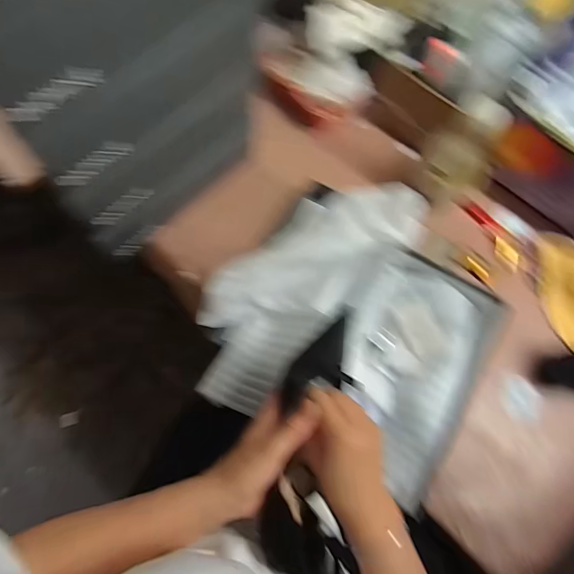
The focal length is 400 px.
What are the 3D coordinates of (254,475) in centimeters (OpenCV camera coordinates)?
(-3.1, 17.1, 35.9)

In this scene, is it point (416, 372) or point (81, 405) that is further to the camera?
point (81, 405)

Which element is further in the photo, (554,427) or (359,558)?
(554,427)

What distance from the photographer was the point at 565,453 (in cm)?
57.8

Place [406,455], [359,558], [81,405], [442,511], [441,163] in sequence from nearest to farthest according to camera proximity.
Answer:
[359,558] < [406,455] < [442,511] < [441,163] < [81,405]

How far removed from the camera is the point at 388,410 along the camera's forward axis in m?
0.54

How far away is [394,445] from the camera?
516 millimetres

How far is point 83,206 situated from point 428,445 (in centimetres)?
50.3

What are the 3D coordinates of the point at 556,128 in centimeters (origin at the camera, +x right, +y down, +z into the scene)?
(35.4, -21.1, 56.8)

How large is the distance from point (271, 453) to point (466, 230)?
1.636 feet

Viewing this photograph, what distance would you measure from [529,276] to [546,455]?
25.7 centimetres

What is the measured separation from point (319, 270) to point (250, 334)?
0.422 feet

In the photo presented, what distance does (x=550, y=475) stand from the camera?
0.57m

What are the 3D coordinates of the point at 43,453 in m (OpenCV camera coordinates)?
(-0.723, 0.495, 1.112)

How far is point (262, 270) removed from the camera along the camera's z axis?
53.7 cm

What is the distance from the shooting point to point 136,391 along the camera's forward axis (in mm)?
1171

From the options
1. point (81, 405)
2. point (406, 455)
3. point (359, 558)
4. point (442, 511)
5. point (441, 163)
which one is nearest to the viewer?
point (359, 558)

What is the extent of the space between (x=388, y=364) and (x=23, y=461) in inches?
44.45

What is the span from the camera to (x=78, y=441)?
1.14m

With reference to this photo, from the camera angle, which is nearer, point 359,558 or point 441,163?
point 359,558

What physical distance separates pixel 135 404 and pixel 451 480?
0.91m

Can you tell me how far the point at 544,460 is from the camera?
1.891 feet

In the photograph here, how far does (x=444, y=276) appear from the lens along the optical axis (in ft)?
1.86
